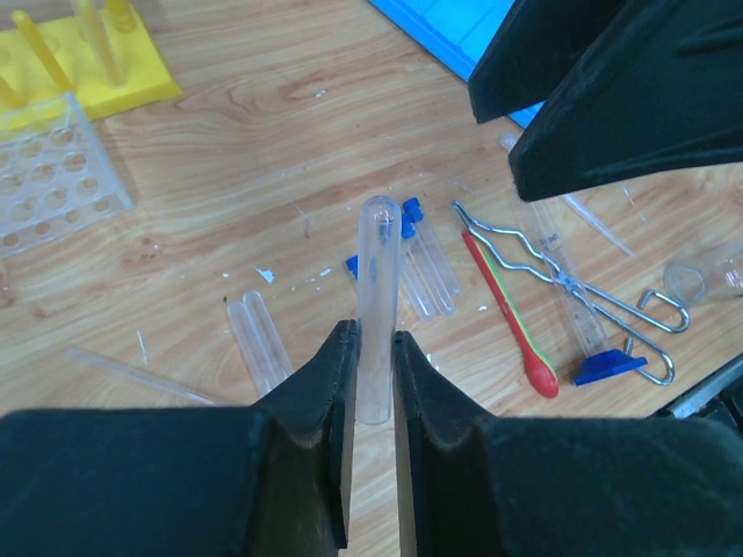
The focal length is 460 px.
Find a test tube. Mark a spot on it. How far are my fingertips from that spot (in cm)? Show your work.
Where the fingertips would meet: pixel (376, 339), depth: about 14.9 cm
Test tube: pixel (411, 208), depth: about 35.4 cm
Forward = object depth - fingertip depth = 35.4 - 14.9 = 20.5 cm
Right of the fingertips: about 2.6 cm
Down from the fingertips: about -7.6 cm
Total distance = sqrt(forward^2 + right^2 + down^2) = sqrt(20.5^2 + 2.6^2 + (-7.6)^2) = 22.0 cm
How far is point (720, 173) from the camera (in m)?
0.45
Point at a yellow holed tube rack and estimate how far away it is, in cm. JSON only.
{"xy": [99, 55], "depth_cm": 29.0}
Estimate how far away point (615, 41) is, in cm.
7.7
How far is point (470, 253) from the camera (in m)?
0.37
